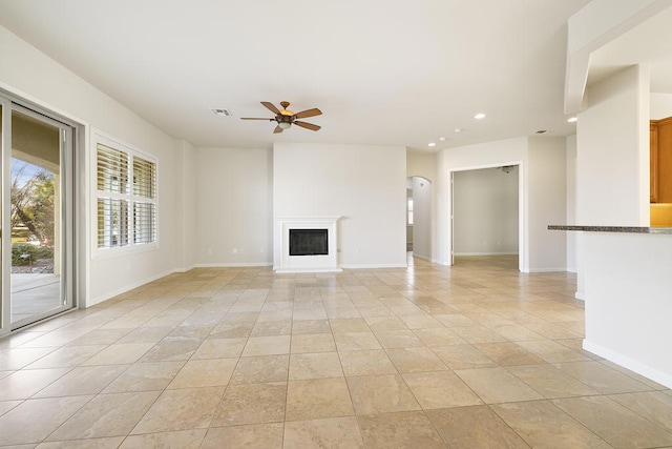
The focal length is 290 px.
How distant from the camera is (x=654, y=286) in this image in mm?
2191

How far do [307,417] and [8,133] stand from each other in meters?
4.07

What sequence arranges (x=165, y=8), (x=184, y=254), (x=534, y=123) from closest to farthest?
(x=165, y=8) → (x=534, y=123) → (x=184, y=254)

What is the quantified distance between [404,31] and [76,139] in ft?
14.7

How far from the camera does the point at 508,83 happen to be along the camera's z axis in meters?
4.07

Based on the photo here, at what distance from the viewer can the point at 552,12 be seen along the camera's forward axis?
2.62 metres

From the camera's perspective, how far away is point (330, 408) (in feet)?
6.08

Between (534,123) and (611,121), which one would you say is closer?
(611,121)

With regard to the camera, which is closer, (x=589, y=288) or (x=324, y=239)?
(x=589, y=288)

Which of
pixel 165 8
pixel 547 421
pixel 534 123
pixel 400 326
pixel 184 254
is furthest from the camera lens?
pixel 184 254

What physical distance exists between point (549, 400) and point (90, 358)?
3609mm

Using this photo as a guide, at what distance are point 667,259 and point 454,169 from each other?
19.5ft

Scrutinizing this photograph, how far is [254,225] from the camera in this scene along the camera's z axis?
7707mm

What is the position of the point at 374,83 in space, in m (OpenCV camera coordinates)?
(0.52, -1.92, 4.02)

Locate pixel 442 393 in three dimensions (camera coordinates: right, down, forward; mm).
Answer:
(729, 1156, 2014)

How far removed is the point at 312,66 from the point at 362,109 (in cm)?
158

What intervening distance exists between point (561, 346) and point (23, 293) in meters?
6.63

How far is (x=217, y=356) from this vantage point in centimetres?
258

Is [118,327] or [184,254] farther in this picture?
[184,254]

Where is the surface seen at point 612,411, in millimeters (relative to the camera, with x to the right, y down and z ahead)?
(1713, 1157, 1822)

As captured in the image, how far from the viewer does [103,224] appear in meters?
4.50

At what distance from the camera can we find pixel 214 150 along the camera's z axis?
7617mm

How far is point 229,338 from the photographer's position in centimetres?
300
